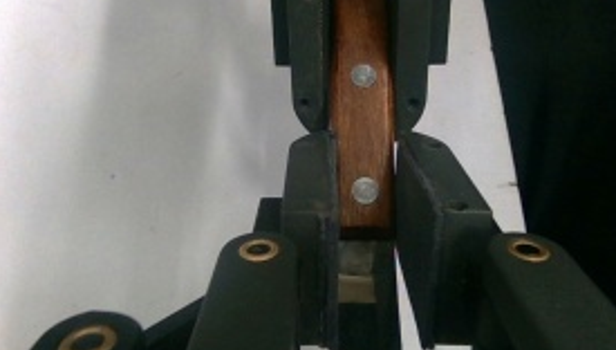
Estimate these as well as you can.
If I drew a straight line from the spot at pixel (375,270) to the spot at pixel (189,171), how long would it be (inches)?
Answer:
3.4 inches.
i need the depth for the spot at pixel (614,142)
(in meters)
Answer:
0.237 meters.
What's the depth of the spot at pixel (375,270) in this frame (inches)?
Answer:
3.6 inches.
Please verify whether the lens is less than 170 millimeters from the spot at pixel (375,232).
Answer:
Yes.
